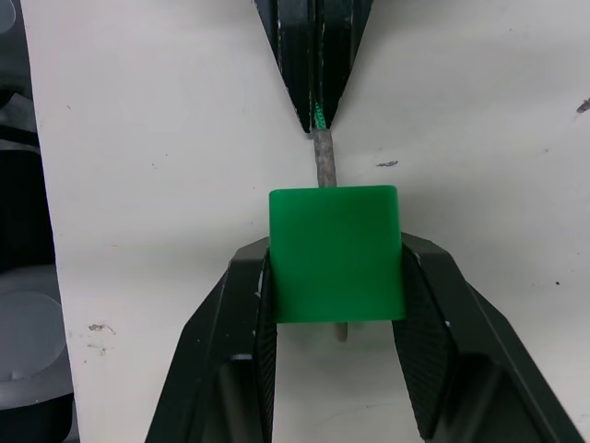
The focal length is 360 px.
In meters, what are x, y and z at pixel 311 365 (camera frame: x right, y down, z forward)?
(0.004, 0.037, 0.092)

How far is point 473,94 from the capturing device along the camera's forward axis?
106 mm

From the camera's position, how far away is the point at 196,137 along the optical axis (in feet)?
0.35

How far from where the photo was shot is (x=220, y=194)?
0.10 meters

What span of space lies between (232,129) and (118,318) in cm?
6.4

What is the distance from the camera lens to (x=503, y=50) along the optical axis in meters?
0.11

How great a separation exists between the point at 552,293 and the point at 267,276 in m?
0.08

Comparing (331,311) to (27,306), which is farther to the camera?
(27,306)

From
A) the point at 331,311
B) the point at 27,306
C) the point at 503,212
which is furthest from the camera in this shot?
the point at 27,306

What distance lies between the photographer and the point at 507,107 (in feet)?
0.34

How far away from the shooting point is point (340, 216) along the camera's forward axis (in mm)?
79

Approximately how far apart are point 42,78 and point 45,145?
0.02m

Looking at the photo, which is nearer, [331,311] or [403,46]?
[331,311]

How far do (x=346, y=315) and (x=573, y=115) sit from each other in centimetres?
9.3

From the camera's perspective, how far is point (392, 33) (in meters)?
0.11

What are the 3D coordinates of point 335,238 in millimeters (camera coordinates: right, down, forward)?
(8, 4, 78)

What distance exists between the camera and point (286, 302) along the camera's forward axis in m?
0.08

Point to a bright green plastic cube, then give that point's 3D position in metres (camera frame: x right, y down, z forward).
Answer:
(336, 253), at (0.009, 0.007, 0.078)
